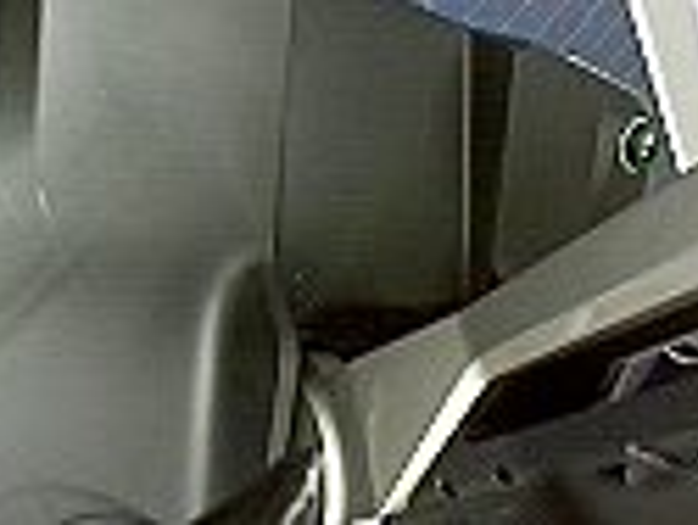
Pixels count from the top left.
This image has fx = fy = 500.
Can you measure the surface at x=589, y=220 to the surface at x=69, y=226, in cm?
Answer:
Around 44.8 cm.
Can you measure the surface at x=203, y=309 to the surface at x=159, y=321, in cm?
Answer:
Around 2.5 cm.
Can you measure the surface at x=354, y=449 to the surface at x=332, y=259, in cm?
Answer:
Around 16.8 cm.
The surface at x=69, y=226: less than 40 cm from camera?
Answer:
Yes.
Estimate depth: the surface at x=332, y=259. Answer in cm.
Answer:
Its depth is about 38.8 cm.
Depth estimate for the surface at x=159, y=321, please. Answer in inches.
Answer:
It's about 11.4 in away.
